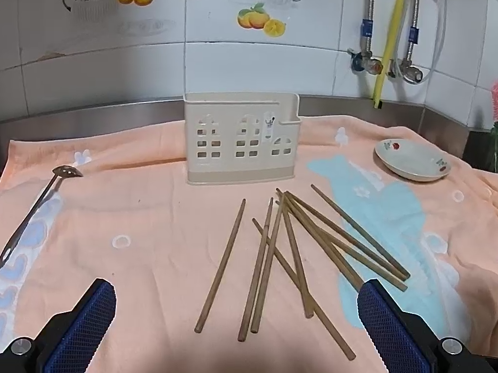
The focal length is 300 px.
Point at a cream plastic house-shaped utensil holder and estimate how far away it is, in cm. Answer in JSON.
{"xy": [240, 138], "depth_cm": 47.0}
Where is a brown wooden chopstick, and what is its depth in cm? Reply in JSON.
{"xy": [232, 237], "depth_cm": 39.0}
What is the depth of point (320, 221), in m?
0.432
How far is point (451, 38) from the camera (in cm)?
54.9
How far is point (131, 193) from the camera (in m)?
0.463
